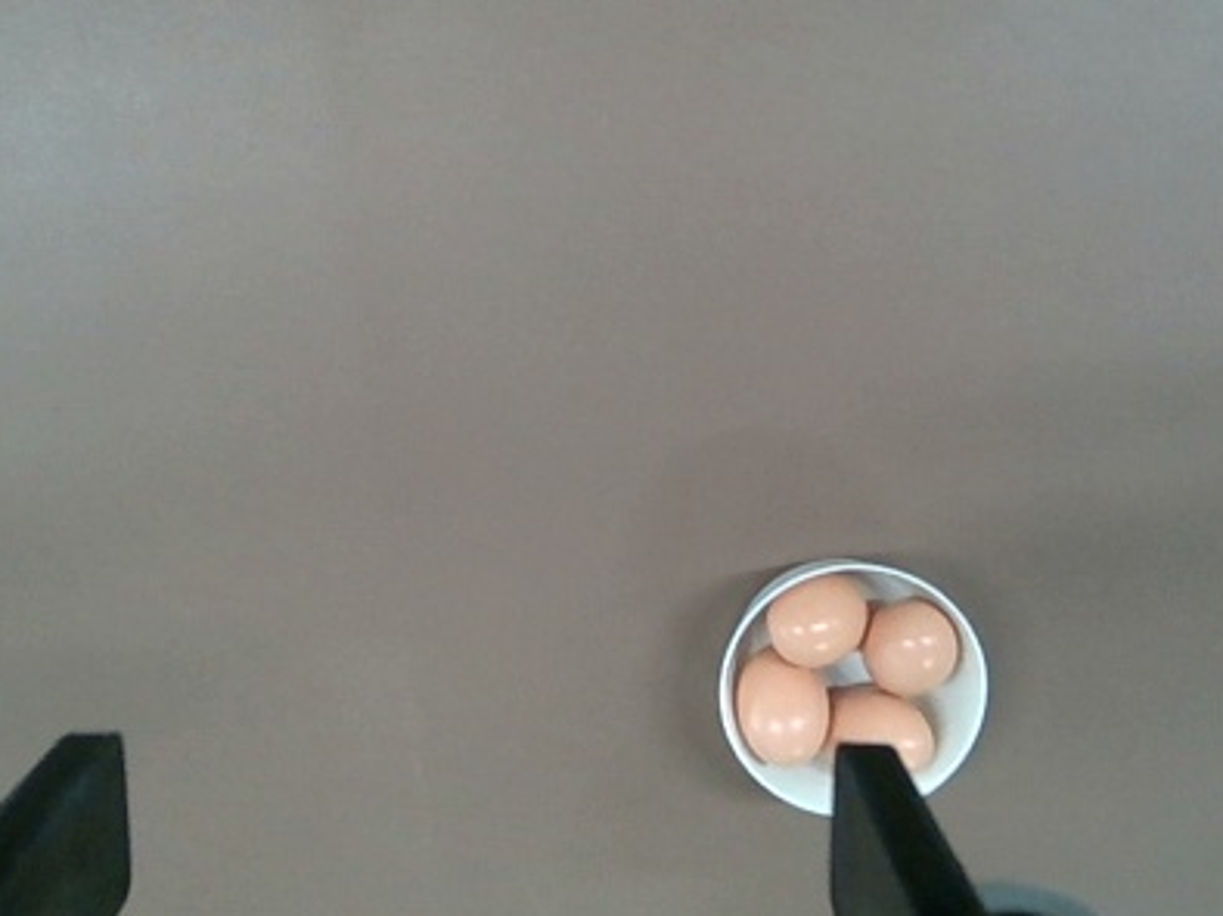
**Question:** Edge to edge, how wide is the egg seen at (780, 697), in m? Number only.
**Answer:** 0.043

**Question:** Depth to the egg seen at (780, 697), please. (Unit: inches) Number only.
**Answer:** 20.9

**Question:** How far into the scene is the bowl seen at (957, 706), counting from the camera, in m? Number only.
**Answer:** 0.540

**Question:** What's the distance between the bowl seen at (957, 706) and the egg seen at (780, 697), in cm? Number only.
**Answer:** 8.2

